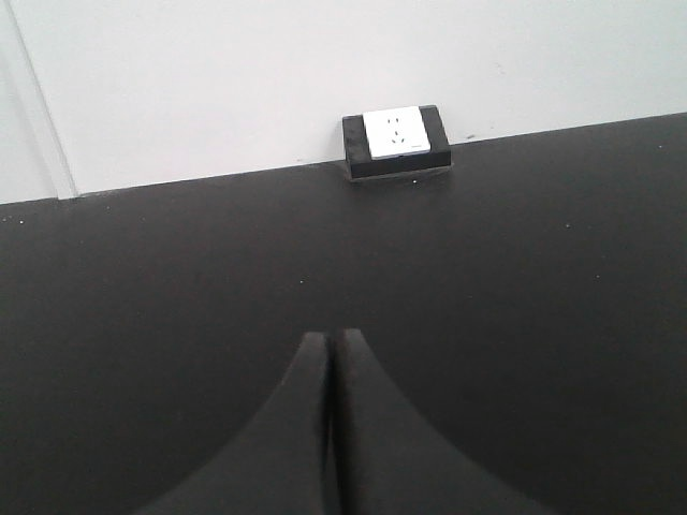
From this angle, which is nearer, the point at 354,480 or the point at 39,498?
the point at 354,480

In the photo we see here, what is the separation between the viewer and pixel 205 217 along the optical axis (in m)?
0.71

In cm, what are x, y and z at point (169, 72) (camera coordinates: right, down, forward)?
(-23.4, -22.9, 76.4)

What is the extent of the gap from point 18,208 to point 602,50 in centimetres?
90.6

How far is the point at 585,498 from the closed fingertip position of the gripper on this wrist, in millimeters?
263

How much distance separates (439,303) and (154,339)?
259 millimetres

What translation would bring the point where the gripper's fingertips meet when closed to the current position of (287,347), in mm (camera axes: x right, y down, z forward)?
(-38, 68, 329)

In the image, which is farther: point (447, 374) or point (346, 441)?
point (447, 374)

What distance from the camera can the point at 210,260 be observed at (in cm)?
59.9

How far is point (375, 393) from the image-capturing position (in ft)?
0.29

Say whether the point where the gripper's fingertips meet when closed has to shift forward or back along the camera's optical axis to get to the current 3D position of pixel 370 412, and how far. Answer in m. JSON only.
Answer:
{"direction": "back", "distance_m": 0.039}

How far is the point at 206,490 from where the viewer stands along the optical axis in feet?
0.20

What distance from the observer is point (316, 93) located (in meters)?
0.80

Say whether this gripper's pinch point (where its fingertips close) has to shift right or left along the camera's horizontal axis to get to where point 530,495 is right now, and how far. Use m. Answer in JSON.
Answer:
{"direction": "right", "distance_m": 0.115}

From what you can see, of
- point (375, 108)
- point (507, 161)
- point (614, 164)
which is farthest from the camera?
point (375, 108)

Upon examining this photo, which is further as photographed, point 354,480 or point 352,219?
point 352,219

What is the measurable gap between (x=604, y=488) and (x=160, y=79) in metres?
0.71

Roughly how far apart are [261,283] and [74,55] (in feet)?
1.49

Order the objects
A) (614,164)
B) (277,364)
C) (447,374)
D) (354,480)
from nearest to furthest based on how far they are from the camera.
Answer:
(354,480), (447,374), (277,364), (614,164)

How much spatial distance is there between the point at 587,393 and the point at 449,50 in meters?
0.56

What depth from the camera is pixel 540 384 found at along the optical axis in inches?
15.06

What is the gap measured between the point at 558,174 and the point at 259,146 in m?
0.44

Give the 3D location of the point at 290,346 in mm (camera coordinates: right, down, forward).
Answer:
(-35, 97, 451)

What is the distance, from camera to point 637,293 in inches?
18.21

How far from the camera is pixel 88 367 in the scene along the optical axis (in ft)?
1.48

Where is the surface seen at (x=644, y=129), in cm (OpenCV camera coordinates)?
(47.6, -15.6, 81.5)

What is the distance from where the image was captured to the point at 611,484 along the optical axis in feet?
1.01
